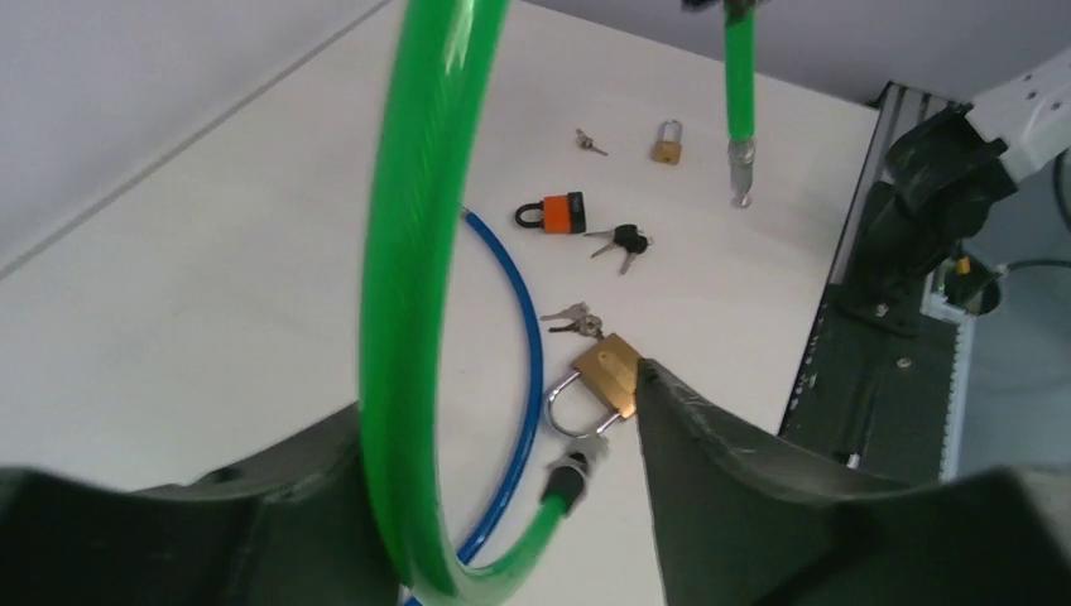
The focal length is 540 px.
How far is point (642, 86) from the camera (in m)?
0.710
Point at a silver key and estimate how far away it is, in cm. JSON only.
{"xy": [574, 312], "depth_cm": 50.9}
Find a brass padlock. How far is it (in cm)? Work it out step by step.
Position in the image: (604, 366)
Endpoints: (573, 369), (623, 419)
Size in the image = √((623 - 573)² + (419 - 369)²) = 71 px
Actual size ≈ 5.9 cm
Distance = focal length × actual size / size in the image = 540 × 5.9 / 71 = 44.9 cm
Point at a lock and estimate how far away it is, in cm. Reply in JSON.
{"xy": [671, 131], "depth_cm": 65.0}
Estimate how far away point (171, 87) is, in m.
0.616
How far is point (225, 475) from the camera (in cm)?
7.4
